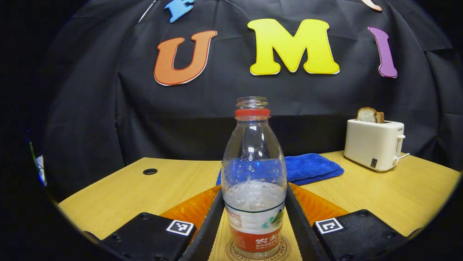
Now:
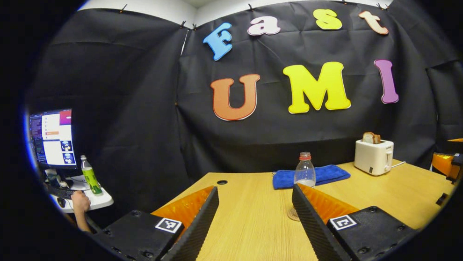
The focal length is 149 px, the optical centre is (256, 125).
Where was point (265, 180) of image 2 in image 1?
[209, 171]
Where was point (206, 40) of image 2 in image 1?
[167, 5]
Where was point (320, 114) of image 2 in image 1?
[295, 79]
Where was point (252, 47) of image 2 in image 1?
[216, 5]
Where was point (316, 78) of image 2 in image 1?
[292, 34]
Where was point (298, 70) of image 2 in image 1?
[268, 23]
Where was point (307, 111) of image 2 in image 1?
[277, 73]
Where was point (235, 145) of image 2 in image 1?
[173, 121]
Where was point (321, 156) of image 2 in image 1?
[297, 140]
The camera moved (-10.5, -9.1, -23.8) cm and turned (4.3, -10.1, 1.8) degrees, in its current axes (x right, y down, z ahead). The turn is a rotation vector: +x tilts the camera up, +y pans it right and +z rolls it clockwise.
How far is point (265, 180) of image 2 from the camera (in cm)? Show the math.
Match in image 1: (209, 171)
Lens distortion: too large to triangulate
Depth by eye ≈ 64.9 cm
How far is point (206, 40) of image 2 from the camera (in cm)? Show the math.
Match in image 1: (167, 5)
Lens distortion: too large to triangulate
Depth by eye ≈ 90.7 cm
